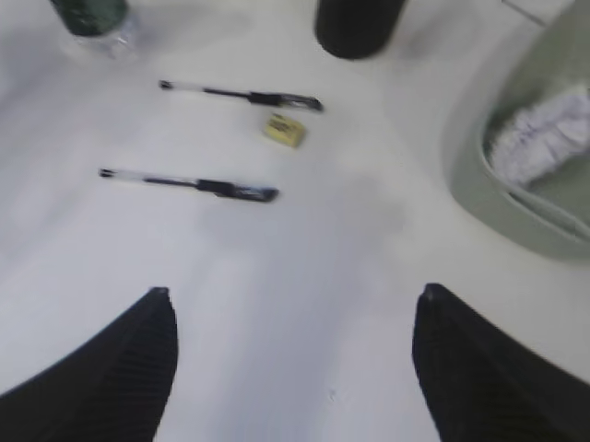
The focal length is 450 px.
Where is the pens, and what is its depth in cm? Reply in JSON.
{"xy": [188, 182], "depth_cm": 39.4}
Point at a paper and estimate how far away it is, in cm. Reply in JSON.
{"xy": [545, 139], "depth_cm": 36.4}
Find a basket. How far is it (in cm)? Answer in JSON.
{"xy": [516, 198], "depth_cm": 30.8}
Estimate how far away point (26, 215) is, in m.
0.38
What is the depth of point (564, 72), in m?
0.43
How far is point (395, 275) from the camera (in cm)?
37.1
